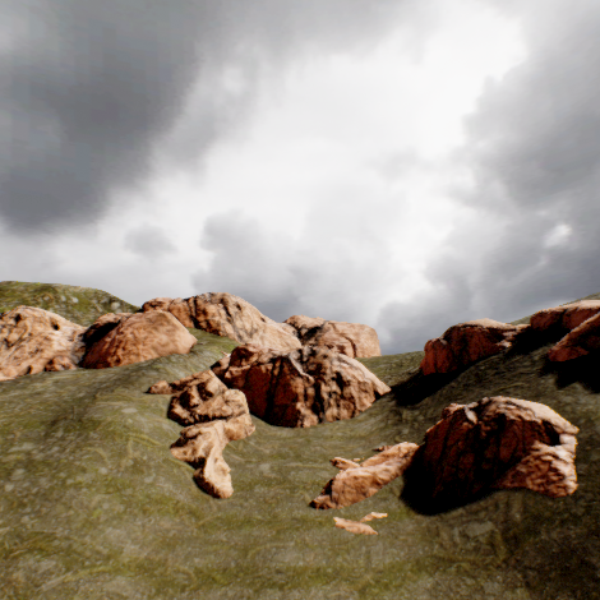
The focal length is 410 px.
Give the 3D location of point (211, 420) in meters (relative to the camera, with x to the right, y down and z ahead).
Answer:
(-5.12, 7.10, 23.46)

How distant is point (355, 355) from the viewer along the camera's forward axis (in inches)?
2450

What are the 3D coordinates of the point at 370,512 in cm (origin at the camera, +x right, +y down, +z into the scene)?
(271, 818, 1518)

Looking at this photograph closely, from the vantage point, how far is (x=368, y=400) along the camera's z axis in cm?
2952

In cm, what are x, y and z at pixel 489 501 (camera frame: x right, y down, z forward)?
(636, 681, 1328)

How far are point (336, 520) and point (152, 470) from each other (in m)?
8.60

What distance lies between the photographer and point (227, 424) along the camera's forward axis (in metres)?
23.2

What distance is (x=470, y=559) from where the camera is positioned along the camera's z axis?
37.1 feet

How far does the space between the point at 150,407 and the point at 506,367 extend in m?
20.5

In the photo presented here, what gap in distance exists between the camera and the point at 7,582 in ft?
39.6

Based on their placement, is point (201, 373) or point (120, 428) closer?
point (120, 428)

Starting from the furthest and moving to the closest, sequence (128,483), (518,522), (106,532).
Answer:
(128,483), (106,532), (518,522)

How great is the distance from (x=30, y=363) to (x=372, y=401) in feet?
92.5

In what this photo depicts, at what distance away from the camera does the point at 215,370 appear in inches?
1364

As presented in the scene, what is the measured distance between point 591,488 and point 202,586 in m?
11.9

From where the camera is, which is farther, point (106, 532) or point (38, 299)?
point (38, 299)

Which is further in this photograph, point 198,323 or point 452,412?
point 198,323

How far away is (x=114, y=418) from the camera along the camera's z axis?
70.3 feet

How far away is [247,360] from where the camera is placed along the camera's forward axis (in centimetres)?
3270

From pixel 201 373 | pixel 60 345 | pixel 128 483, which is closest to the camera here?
pixel 128 483

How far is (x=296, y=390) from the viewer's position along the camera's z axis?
28510 millimetres

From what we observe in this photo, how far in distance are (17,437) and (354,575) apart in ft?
57.9

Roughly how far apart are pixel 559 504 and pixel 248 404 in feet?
69.2
